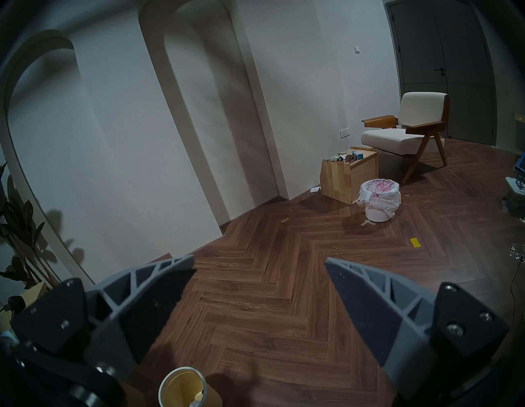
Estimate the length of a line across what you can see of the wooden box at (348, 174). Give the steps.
True size ≈ 51.5 cm
Opposite edges: (320, 172), (377, 177)
Size in pixels = √((377 - 320)² + (177 - 172)²) = 57 px
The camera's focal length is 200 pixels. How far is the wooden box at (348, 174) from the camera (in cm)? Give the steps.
Distance from the camera = focal length · true size / size in pixels = 200 · 51.5 / 57 = 180.7 cm
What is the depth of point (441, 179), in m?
1.671
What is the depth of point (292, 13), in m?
1.554
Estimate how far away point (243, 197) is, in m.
2.090
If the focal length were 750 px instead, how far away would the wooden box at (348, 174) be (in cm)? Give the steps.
Distance from the camera = focal length · true size / size in pixels = 750 · 51.5 / 57 = 677.6 cm
